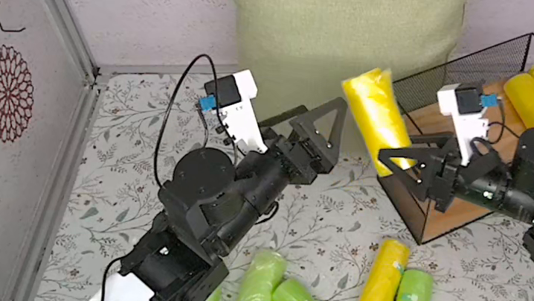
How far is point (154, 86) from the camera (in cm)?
121.5
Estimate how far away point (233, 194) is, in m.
0.503
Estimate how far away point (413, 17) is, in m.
0.884
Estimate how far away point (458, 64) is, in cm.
91.9
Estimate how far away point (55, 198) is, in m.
1.065
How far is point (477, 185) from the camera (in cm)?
63.9
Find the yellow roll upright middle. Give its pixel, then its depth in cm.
(387, 261), 90.9 cm
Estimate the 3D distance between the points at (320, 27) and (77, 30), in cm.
60.4
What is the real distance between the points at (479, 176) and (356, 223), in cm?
40.3
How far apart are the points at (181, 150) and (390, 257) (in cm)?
46.3
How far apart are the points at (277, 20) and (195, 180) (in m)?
0.441
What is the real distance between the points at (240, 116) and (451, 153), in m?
0.247
